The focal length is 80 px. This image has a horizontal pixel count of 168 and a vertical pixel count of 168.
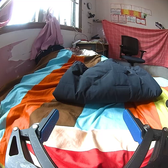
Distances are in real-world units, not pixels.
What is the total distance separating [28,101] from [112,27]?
2.172 metres

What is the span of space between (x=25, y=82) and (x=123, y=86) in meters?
0.512

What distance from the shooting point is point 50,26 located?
629 mm

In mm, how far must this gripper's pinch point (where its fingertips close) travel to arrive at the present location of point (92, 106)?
207

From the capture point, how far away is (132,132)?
0.069 m

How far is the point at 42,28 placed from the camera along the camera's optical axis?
2.007ft

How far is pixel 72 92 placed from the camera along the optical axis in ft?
0.996

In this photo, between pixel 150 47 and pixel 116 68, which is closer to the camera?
pixel 116 68

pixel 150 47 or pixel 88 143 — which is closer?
pixel 88 143

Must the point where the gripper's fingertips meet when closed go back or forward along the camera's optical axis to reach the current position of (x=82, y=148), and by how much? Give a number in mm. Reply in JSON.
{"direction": "forward", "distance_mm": 30}

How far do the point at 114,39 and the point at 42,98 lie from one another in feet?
6.618

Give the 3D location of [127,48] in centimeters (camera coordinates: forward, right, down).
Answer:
(149.8, 96.8, -81.6)

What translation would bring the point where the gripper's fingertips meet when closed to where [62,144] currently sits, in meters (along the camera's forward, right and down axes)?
(0.029, -0.070, 0.118)

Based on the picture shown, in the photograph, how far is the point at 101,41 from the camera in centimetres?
160.5

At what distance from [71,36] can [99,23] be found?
1.198m

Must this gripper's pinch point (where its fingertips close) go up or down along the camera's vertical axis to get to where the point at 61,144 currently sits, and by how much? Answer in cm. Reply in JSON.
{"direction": "down", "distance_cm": 11.8}

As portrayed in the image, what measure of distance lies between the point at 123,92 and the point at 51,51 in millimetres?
781

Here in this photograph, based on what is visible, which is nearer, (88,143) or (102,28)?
(88,143)

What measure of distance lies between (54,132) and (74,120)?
87 millimetres

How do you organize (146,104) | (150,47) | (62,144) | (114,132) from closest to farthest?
(62,144)
(114,132)
(146,104)
(150,47)

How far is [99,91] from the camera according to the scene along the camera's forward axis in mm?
291

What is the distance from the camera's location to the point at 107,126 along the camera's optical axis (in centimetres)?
23.5

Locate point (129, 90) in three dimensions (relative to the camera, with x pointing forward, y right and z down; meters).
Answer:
(0.278, 0.180, 0.024)

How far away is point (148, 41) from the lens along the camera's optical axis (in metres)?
1.259

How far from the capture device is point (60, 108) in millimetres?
305

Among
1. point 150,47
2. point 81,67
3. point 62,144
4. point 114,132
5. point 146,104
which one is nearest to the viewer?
point 62,144

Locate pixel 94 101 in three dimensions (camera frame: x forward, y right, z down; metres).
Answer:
(0.298, 0.041, 0.066)
